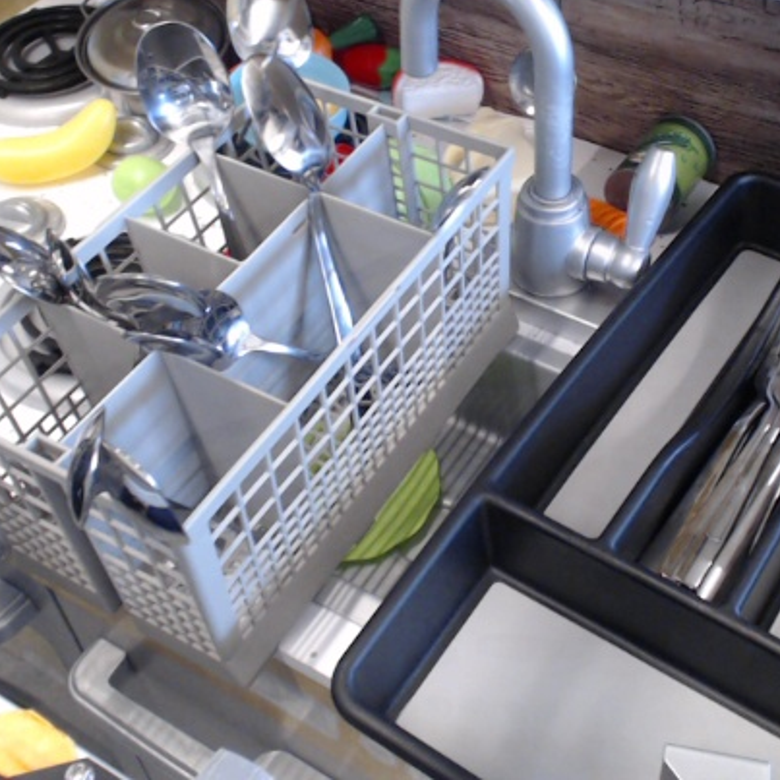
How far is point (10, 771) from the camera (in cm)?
25.5
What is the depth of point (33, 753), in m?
0.258
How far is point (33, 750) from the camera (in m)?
0.258
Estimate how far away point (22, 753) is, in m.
0.258
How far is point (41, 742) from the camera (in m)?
0.259
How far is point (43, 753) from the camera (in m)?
0.258
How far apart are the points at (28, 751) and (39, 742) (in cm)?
0.3
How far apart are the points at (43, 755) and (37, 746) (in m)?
0.003
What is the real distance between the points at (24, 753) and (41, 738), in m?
0.004
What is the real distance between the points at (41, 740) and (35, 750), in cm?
0.2
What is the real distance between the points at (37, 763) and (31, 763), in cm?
0.1
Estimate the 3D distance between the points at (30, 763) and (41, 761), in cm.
0.2
